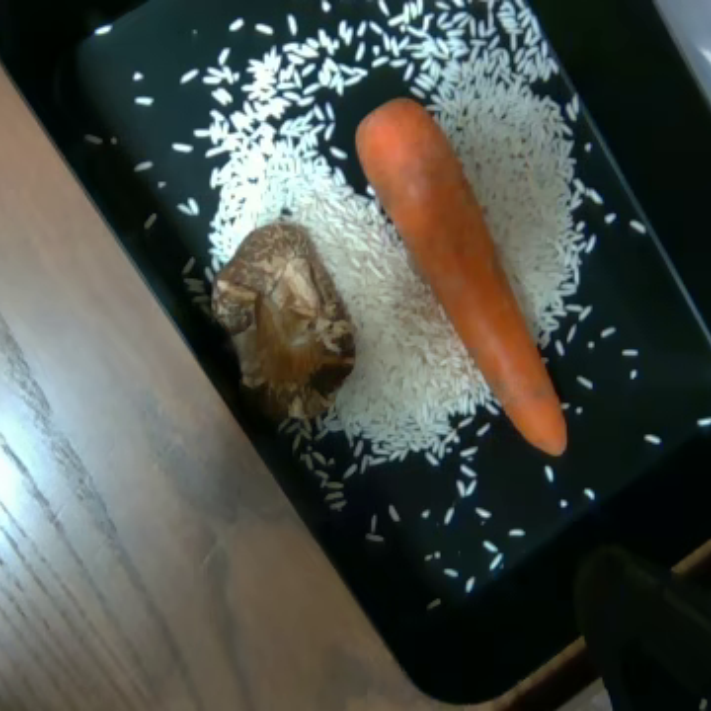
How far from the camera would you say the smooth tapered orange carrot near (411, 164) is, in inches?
Roughly 8.2 in from the viewpoint.
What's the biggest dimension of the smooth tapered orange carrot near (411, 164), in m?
It's about 0.137 m long.
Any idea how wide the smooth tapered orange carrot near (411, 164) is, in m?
Close to 0.023 m.
